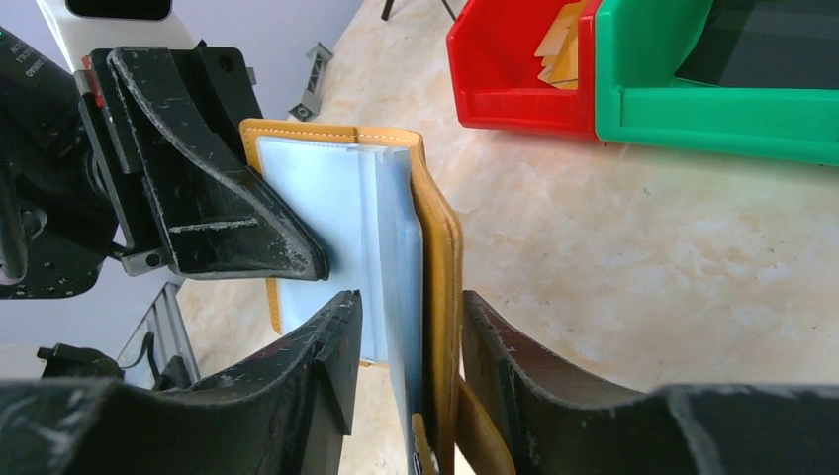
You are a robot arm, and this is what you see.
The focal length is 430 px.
Prompt: Which direction and how far sideways to align the fingertips with the green bin located at <656, 109>? Give it in cm.
Response: 12.5 centimetres right or so.

Prompt: Which direction and how far sideways to align the fingertips with the red bin located at <505, 101>? Give it in cm.
Response: 6.4 centimetres right or so.

Prompt: From the tips of the fingers, how far forward along the approach axis is the red bin located at <505, 101>? Give it in cm.
Response: 18.5 centimetres ahead.

Prompt: Tell me the along-axis distance from the gripper's tips to the green bin located at <656, 109>. Give it in cm.
Response: 10.9 centimetres in the pointing direction.

